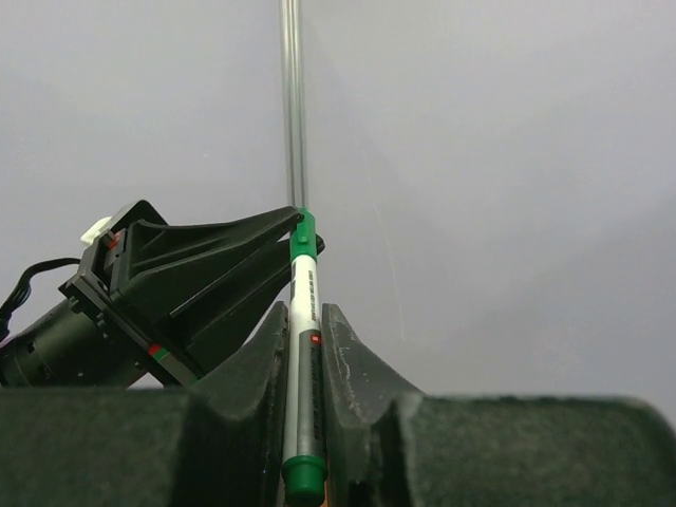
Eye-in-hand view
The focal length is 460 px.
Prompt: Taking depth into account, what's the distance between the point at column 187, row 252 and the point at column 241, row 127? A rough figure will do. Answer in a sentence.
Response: I get 67 cm.

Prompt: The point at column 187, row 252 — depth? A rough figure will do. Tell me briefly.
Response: Around 21 cm.

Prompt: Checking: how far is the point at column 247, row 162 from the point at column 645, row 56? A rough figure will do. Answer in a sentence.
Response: They're about 61 cm apart.

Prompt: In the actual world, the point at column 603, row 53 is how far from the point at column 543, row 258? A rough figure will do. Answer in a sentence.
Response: It comes to 28 cm.

